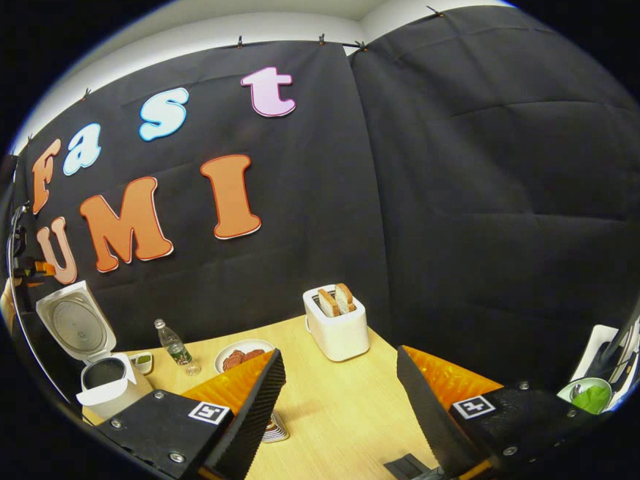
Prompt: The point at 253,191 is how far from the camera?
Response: Around 77.5 cm

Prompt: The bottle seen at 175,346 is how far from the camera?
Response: Around 51.0 cm

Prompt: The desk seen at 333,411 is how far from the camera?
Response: Around 37.5 cm

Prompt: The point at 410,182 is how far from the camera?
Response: Around 77.4 cm

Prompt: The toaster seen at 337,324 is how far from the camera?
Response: Around 51.3 cm

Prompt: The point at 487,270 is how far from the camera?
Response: Around 57.3 cm

